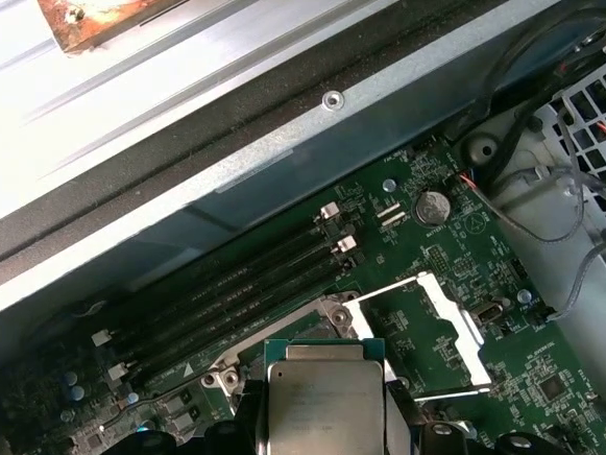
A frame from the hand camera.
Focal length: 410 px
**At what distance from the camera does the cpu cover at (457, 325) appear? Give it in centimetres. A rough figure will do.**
19

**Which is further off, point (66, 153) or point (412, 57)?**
point (66, 153)

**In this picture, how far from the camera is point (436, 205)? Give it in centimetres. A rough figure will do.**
24

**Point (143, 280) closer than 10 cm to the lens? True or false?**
False.

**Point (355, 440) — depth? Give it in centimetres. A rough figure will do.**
14

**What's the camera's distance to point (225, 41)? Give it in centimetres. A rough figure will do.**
28

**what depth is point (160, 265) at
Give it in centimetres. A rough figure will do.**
23

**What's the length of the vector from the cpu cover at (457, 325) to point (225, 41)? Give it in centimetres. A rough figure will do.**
23

